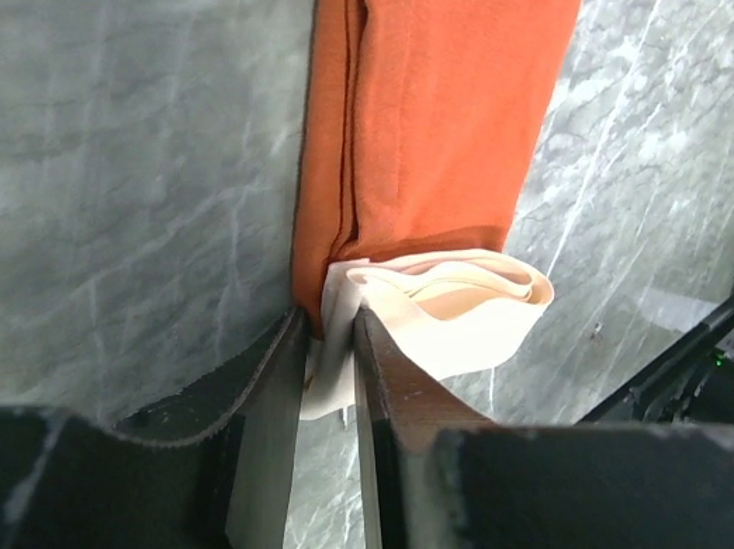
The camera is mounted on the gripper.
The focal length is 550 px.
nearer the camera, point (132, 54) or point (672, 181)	Point (132, 54).
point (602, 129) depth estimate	220 mm.
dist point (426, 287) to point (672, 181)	201 mm.
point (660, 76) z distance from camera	235 mm.
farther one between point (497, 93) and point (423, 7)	Point (497, 93).
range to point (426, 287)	158 mm.
